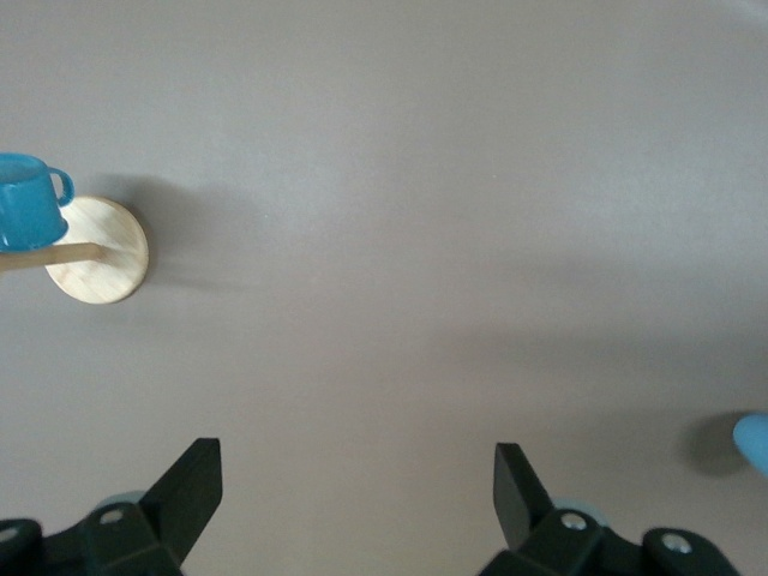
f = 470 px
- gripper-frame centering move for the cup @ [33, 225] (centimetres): left by 32.2, up by 10.2
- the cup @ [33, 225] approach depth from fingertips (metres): 0.276
